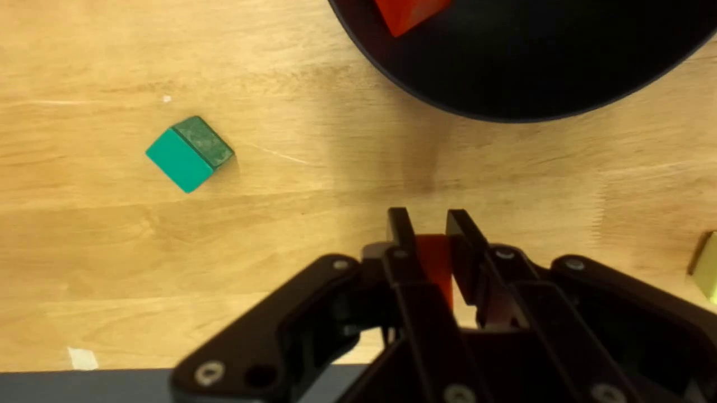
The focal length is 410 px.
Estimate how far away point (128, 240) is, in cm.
29.2
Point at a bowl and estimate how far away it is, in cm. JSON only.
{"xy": [527, 89], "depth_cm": 18.3}
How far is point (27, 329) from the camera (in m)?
0.335
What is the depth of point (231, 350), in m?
0.086
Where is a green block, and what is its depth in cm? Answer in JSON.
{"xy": [188, 154], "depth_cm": 22.4}
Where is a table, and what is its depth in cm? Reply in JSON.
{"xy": [268, 252], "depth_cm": 28.6}
